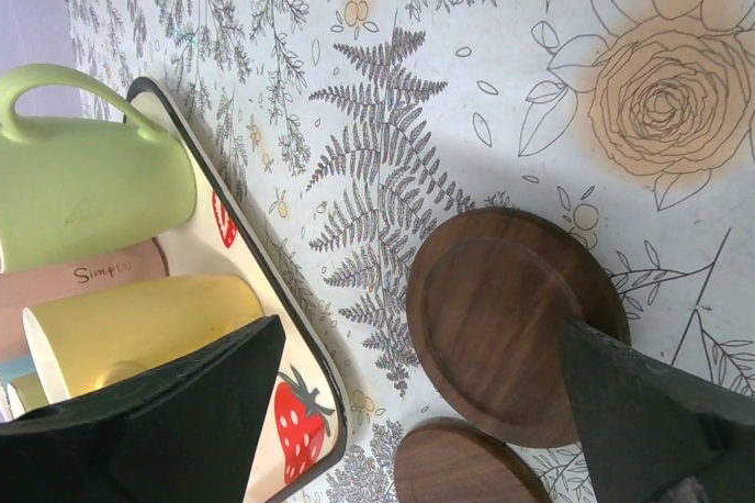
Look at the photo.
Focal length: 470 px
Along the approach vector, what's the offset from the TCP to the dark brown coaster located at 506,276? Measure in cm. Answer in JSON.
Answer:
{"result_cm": 2.0}
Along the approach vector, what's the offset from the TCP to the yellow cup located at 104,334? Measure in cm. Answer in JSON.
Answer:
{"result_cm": 3.5}
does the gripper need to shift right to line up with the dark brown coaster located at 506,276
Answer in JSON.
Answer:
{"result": true}
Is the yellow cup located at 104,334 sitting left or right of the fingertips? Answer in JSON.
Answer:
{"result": "left"}
